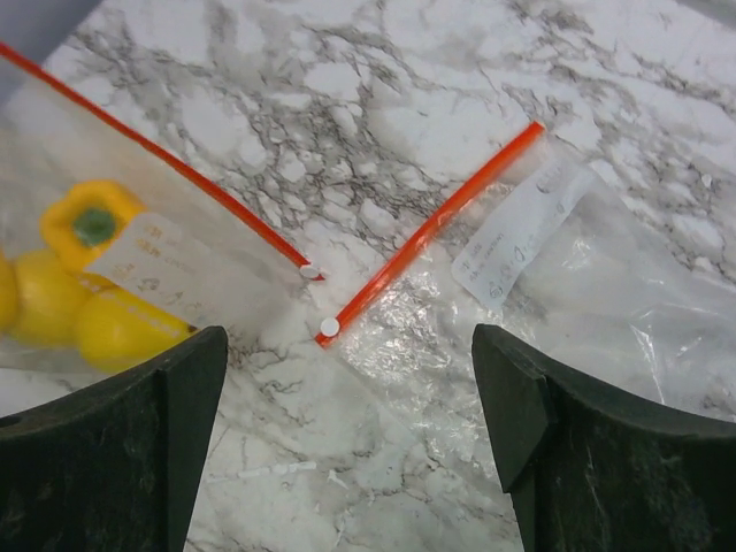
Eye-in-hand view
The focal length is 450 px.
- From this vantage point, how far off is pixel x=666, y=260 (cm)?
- Approximately 36.7 cm.
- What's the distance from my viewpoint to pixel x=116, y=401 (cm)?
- Approximately 8.5 cm.
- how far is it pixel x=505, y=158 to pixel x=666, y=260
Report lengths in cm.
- Approximately 15.6 cm.
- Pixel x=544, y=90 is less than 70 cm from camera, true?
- Yes.
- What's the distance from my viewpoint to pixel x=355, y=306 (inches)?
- Approximately 14.7 in.
